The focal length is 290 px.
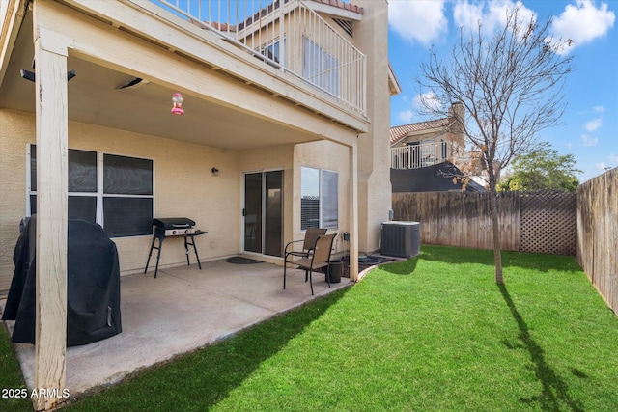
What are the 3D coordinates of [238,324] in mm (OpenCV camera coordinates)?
(-836, 1400, 3395)

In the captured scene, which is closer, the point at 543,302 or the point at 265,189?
the point at 543,302

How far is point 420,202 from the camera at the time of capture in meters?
10.3

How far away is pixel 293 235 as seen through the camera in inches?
252

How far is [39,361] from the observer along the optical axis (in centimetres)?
194

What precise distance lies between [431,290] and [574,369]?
2.20 metres

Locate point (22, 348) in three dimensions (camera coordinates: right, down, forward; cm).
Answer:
(-273, 136, 274)

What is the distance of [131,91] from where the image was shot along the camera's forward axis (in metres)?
3.54

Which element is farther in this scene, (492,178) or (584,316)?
(492,178)

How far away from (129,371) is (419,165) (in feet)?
44.1

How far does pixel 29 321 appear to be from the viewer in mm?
2697

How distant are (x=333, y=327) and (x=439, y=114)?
480 cm

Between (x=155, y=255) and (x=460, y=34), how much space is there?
24.5 feet

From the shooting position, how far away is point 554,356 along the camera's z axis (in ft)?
9.22

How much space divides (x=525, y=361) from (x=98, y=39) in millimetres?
4554

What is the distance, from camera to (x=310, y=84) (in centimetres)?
441

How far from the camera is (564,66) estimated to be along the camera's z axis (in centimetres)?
510

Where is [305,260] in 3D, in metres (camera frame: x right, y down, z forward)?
(-0.06, 0.93, 4.96)

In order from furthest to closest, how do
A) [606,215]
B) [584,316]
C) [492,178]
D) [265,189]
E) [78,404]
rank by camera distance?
[265,189] > [492,178] > [606,215] > [584,316] > [78,404]

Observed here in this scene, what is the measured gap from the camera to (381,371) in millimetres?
2557

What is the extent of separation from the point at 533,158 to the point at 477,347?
19.3 metres

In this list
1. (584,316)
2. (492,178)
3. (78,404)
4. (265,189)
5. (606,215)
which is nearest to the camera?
(78,404)

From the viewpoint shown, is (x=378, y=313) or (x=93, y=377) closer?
(x=93, y=377)
